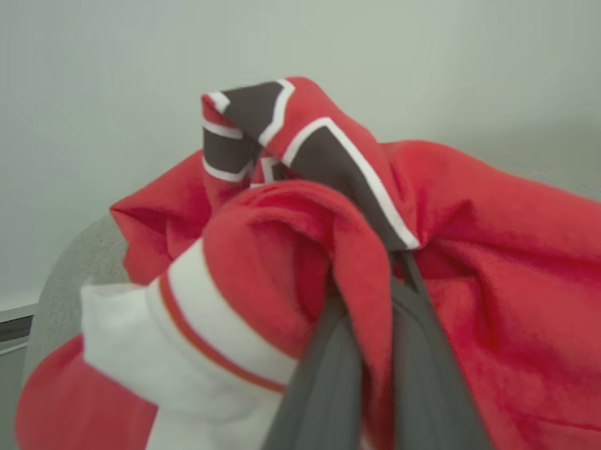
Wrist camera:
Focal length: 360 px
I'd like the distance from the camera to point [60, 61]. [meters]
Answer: 0.373 meters.
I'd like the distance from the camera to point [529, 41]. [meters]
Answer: 0.444 meters.
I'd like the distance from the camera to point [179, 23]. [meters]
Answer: 0.372 meters.
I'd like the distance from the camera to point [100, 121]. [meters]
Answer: 0.431 meters.
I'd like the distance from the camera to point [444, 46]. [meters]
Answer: 0.436 meters.
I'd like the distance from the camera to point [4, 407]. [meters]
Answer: 0.420 meters.
